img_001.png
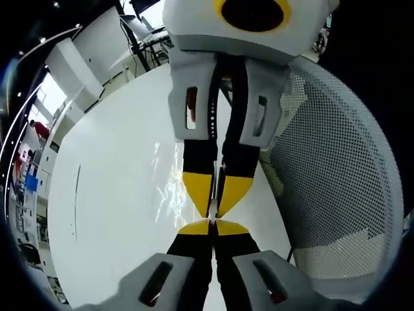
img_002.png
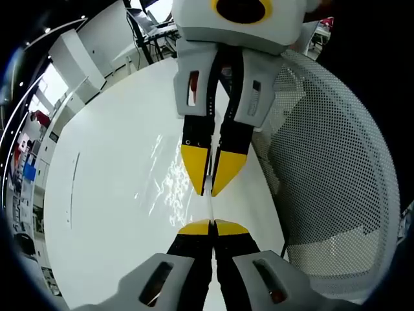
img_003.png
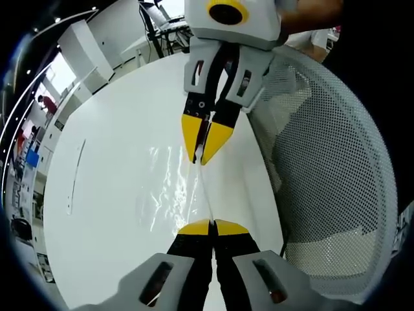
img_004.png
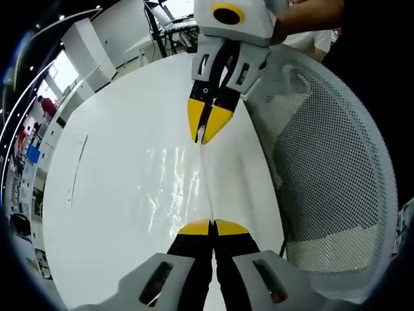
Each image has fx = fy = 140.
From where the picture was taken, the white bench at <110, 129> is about 36.0 centimeters away.
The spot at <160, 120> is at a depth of 32.6 centimeters.
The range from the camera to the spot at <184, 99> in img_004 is 34.9 centimeters.
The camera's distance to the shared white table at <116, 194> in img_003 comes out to 24.9 centimeters.
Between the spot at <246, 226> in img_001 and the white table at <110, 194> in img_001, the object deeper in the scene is the white table at <110, 194> in img_001.
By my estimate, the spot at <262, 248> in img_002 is 16.4 centimeters from the camera.
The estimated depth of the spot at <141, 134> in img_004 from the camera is 31.6 centimeters.
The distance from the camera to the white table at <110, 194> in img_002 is 25.0 centimeters.
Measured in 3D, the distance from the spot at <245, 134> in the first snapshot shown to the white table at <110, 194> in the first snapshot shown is 33.9 centimeters.
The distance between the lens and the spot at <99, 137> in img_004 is 36.1 centimeters.
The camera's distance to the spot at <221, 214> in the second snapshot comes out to 20.1 centimeters.
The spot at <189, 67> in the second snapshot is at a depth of 8.5 centimeters.
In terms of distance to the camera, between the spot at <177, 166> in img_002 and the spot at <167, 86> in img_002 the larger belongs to the spot at <167, 86> in img_002.
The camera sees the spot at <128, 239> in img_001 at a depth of 20.5 centimeters.
